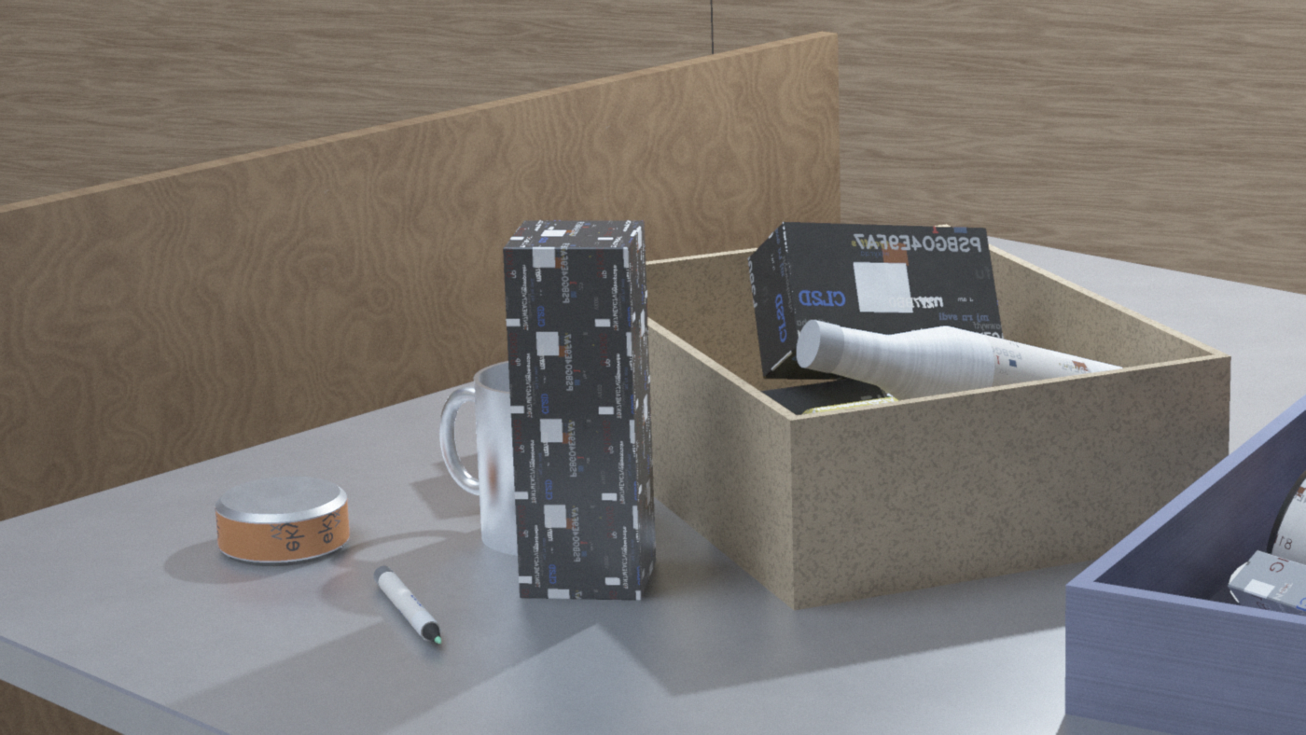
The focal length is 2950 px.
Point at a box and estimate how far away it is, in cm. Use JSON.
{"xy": [580, 408], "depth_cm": 176.9}
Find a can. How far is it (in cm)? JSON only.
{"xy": [282, 520], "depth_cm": 186.8}
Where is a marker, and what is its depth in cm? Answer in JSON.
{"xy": [408, 604], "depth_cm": 177.3}
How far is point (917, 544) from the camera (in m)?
1.794
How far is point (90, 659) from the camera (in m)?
1.735
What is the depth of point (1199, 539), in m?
1.733
